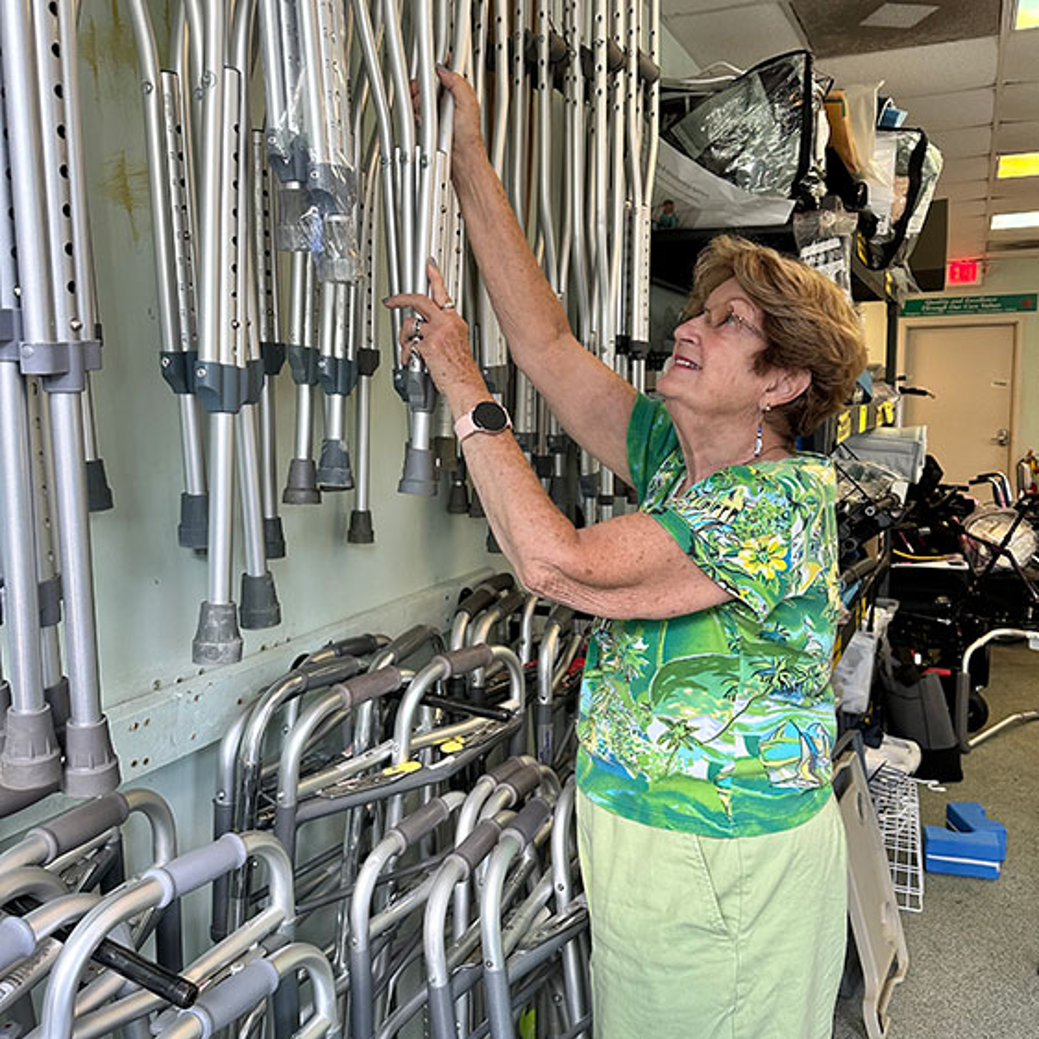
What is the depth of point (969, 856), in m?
3.021
